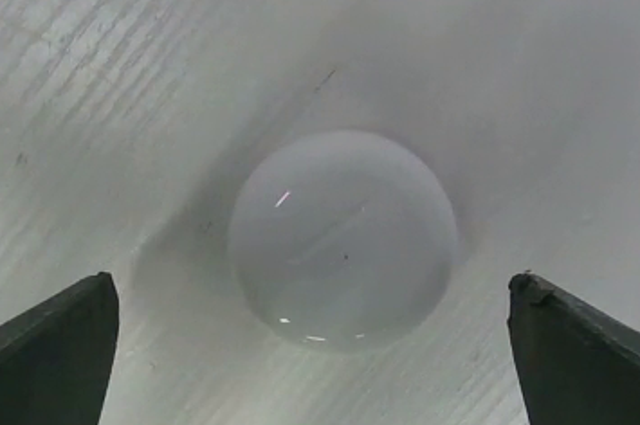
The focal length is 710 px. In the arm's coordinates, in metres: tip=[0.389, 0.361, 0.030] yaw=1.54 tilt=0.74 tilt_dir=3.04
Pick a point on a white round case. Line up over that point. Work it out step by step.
White round case: pixel (345, 240)
Going straight down, the gripper lands at: (308, 271)
Offset right in the picture ~ 0.009 m
Offset up in the picture ~ 0.007 m
Picture right, in the arm's axes = (cos(yaw), sin(yaw)) = (cos(1.54), sin(1.54)) = (0.031, 1.000)
Picture up, in the arm's axes = (-sin(yaw), cos(yaw)) = (-1.000, 0.031)
Move = offset right * picture right + offset up * picture up = 0.009 * (0.031, 1.000) + 0.007 * (-1.000, 0.031) = (-0.007, 0.009) m
New position = tip + move = (0.389, 0.361) + (-0.007, 0.009) = (0.382, 0.370) m
Length of the move = sqrt((-0.007)**2 + 0.009**2) = 0.011 m
Already lined up (within 0.02 m)? 0.011 < 0.02, so yes
